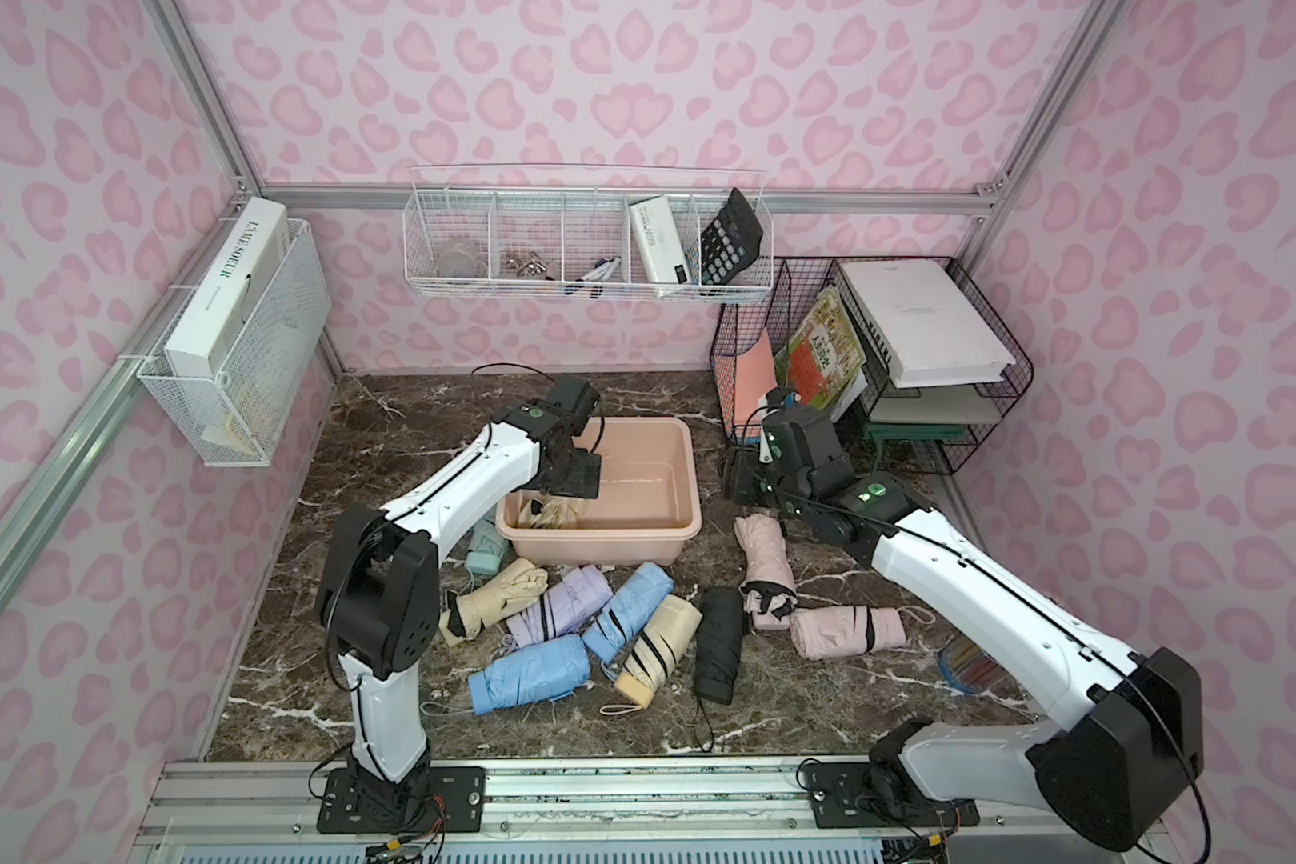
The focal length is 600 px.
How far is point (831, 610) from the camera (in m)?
0.859
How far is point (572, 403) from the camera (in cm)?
73.0
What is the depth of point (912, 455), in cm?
109.1
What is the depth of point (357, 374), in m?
1.253
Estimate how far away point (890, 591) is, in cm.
92.6
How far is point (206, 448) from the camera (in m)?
0.785
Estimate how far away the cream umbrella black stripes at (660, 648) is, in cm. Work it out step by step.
True size ≈ 16.2 cm
Edge pixels: (630, 700), (690, 597)
Size in the image = √((690 − 630)² + (700 − 597)²) = 119 px
Depth = focal length × true size / size in the image = 600 × 16.2 / 119 = 81.7 cm
